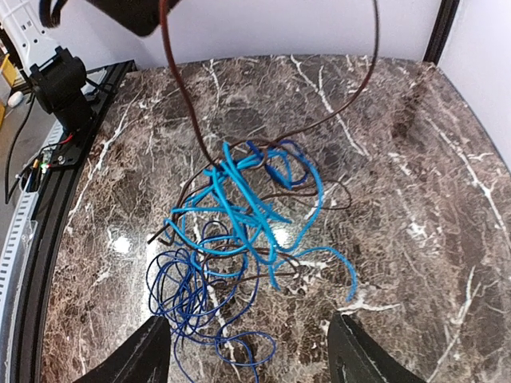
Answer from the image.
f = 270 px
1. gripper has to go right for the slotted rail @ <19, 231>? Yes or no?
no
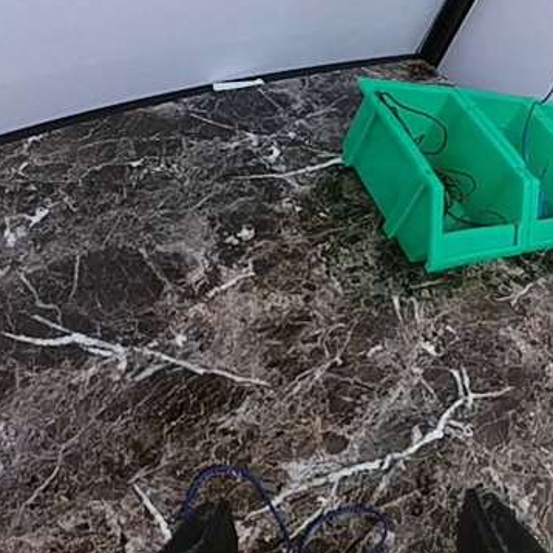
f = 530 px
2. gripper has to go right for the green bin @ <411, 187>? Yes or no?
yes
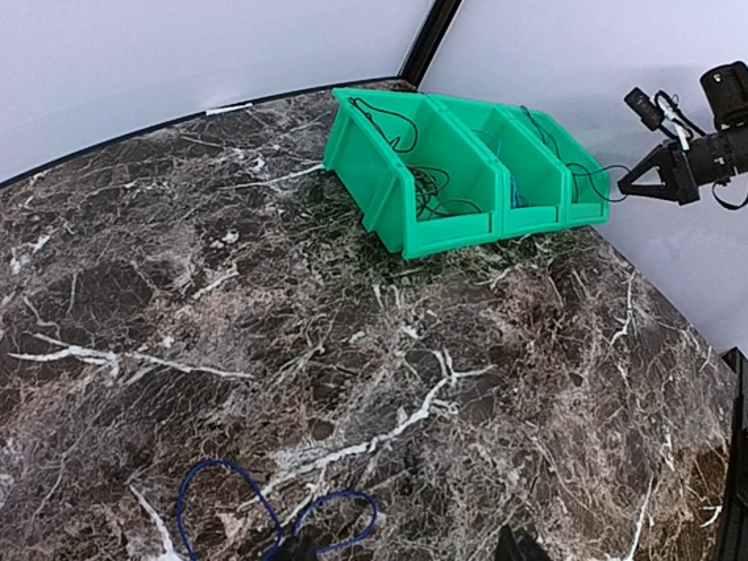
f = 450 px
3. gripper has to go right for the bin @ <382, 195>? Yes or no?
no
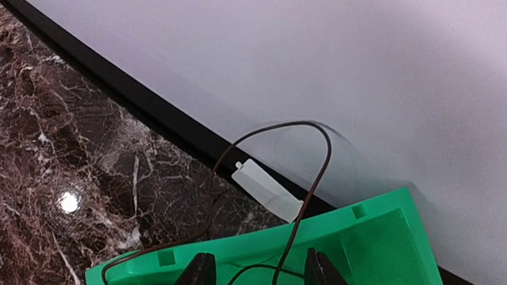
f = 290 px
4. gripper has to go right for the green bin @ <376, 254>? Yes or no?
yes
